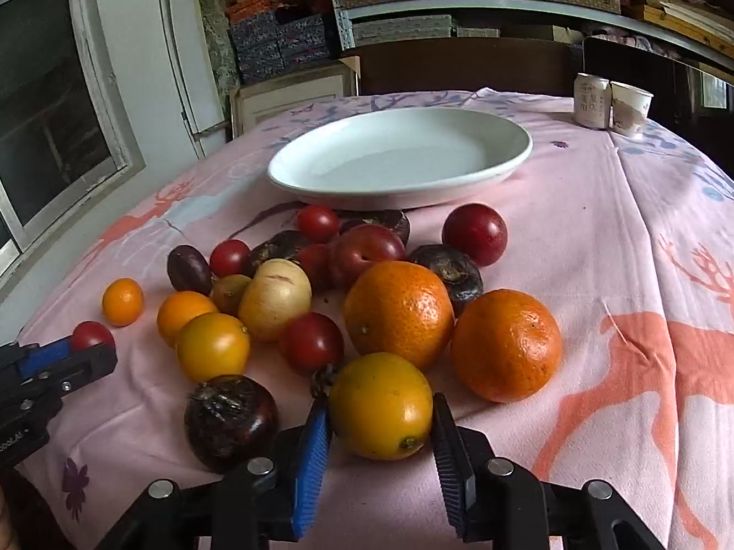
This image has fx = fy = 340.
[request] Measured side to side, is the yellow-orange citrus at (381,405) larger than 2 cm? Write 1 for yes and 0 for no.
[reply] 1
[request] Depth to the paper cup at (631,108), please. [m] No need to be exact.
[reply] 0.34 m, roughly.
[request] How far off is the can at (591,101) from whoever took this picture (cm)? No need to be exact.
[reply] It's 37 cm away.
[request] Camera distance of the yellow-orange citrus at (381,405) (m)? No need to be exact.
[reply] The depth is 0.11 m.
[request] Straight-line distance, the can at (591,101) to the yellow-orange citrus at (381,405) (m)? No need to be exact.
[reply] They're about 0.56 m apart.
